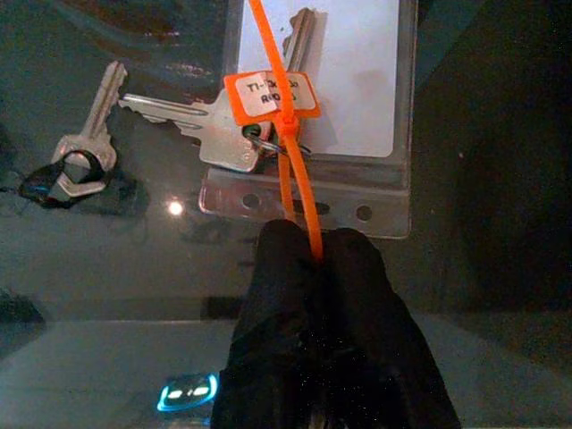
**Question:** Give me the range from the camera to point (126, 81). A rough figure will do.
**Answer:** 129 millimeters

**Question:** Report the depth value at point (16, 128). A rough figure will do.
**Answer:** 127 millimeters

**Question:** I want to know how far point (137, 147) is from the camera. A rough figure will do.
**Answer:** 132 millimeters

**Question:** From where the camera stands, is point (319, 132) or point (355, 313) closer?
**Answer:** point (355, 313)

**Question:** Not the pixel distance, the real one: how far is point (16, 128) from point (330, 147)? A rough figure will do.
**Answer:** 110 millimeters

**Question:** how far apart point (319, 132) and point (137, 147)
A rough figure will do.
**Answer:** 67 millimeters

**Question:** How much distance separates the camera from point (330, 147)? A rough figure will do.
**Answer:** 122 millimeters

